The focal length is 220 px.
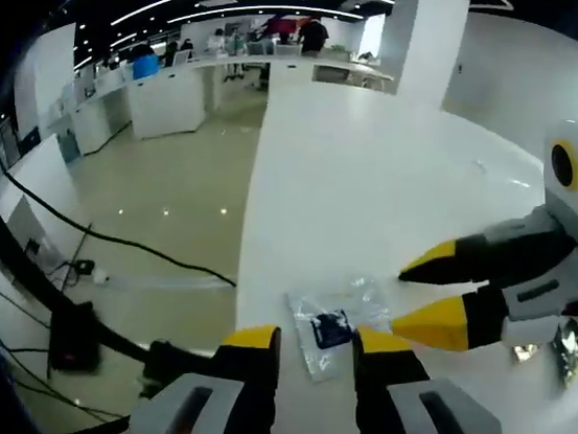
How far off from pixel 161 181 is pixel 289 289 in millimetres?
1749

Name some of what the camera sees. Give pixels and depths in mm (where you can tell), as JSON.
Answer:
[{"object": "dark stand", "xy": [72, 336]}, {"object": "white table", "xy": [391, 175], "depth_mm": 260}, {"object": "clear plastic bag", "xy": [333, 324]}]

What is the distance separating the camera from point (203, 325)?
83.2 centimetres

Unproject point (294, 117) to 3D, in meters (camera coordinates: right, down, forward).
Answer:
(0.006, -0.189, 0.392)

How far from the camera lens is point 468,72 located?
1762 mm

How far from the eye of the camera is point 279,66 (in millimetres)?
1673

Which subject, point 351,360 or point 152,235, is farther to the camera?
point 152,235

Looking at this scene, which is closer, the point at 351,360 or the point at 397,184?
the point at 351,360

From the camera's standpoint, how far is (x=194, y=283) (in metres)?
0.974

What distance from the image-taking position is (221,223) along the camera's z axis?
125.6 cm

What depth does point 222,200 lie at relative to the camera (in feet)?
4.580

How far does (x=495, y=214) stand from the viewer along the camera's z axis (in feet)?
0.714

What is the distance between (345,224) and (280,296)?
89 millimetres

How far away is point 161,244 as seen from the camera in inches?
44.07

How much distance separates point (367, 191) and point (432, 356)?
0.578 ft

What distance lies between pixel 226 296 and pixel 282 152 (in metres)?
0.847

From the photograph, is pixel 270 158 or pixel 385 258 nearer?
pixel 385 258

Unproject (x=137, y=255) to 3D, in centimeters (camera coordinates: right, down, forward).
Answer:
(-88.8, 20.7, 105.1)
